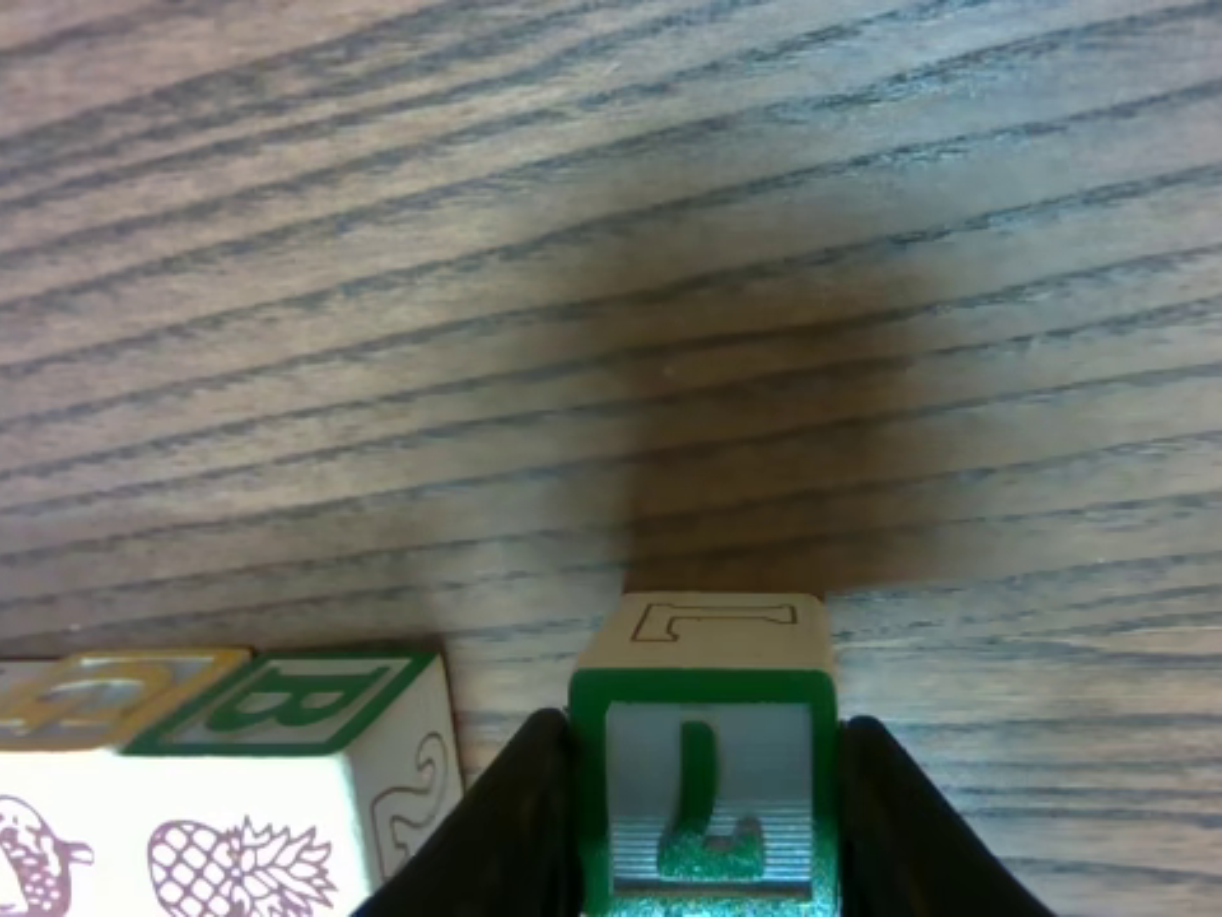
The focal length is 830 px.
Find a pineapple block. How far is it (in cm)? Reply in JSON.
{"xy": [703, 689], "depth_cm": 8.4}
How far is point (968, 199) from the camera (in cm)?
10.6
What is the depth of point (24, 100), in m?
0.11
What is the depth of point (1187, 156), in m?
0.10
